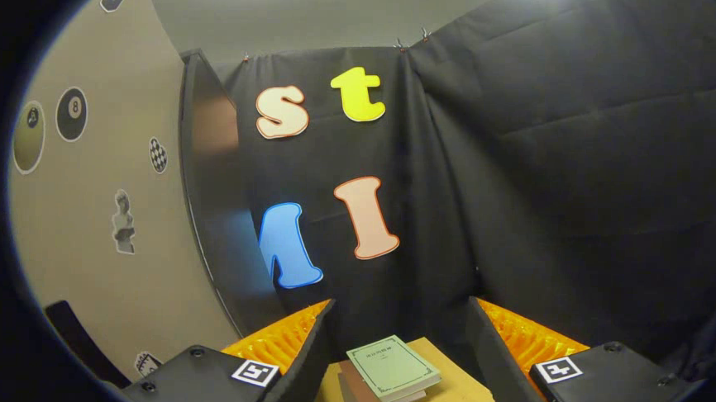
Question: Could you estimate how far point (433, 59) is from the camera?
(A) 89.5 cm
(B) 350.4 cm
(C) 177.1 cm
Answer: A

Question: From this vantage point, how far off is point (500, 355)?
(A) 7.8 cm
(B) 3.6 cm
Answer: A

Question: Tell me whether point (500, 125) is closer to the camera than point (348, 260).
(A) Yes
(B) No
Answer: A

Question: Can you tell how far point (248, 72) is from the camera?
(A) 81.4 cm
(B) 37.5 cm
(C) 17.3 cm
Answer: A

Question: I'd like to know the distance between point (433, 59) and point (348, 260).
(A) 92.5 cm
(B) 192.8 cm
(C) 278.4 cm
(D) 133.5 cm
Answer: A

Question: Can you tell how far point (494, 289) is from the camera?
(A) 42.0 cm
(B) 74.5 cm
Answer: B

